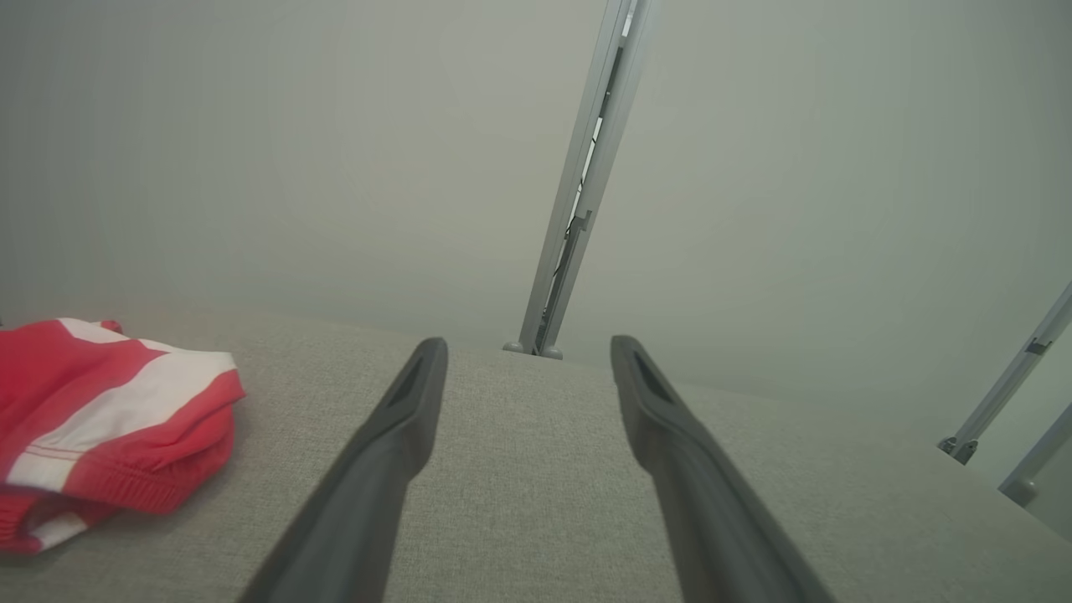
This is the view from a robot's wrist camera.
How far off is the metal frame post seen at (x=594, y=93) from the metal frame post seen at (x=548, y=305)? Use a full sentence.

As the crow flies, the metal frame post seen at (x=548, y=305) to the metal frame post seen at (x=594, y=93) is 348 mm.

